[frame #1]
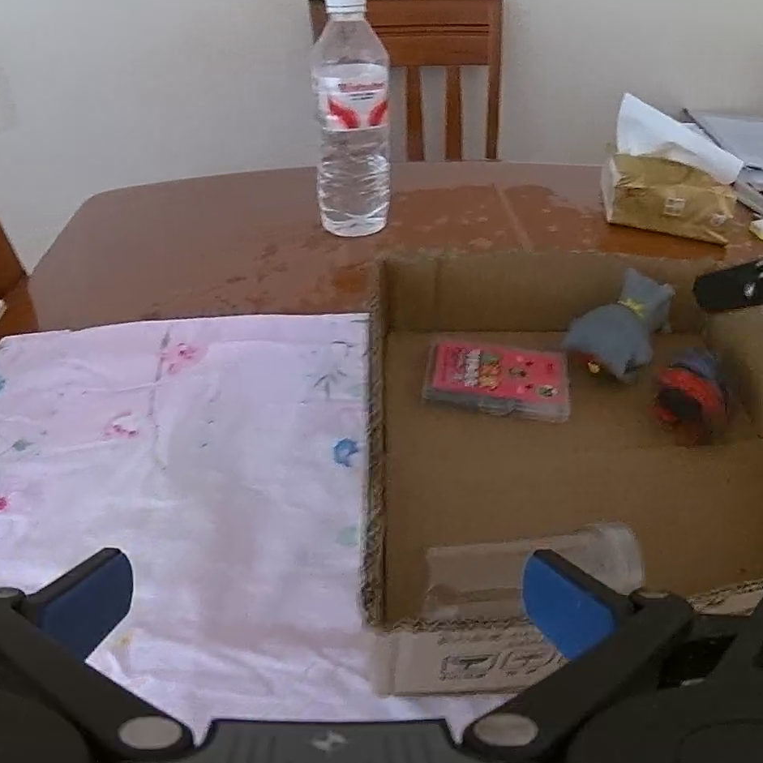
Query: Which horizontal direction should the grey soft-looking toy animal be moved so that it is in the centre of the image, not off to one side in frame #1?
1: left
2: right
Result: 1
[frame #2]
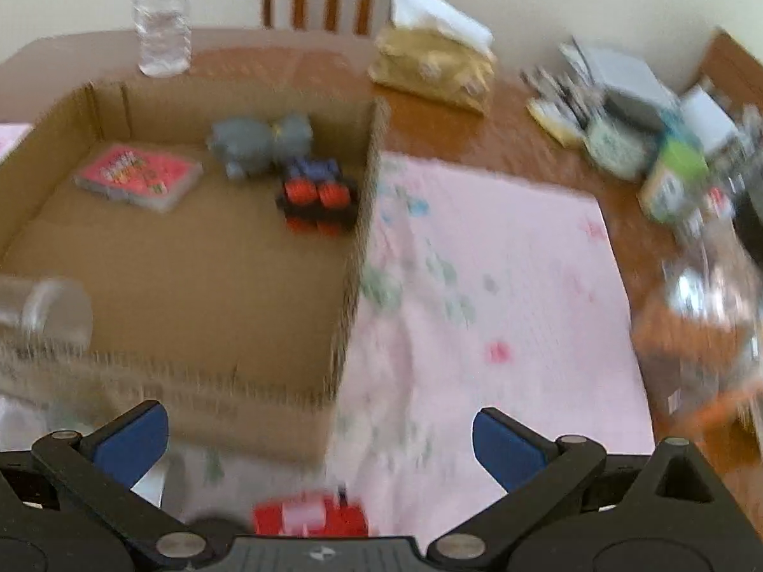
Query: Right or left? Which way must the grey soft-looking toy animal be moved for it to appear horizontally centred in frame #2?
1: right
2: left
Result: 1
